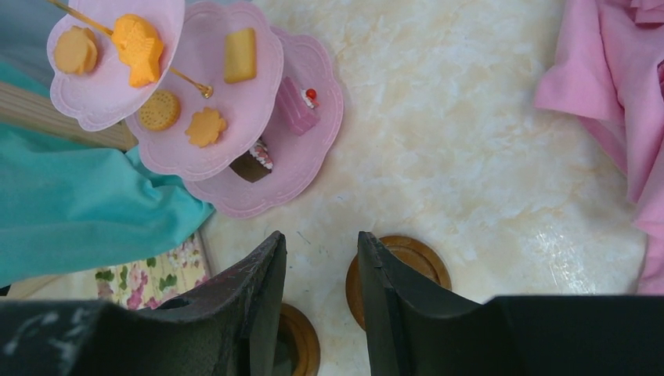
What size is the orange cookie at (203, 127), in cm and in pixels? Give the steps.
Actual span ≈ 4.3 cm
Opposite edges: (191, 144), (217, 111)
Span in pixels = √((217 − 191)² + (144 − 111)²) = 42 px
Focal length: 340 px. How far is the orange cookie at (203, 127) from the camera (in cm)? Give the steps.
Distance = focal length × actual span / span in pixels = 340 × 4.3 / 42 = 34.8 cm
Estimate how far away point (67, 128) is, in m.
0.424
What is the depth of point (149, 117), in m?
0.374
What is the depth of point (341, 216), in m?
0.396
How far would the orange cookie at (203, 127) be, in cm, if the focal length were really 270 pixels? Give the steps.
Distance = focal length × actual span / span in pixels = 270 × 4.3 / 42 = 27.6 cm
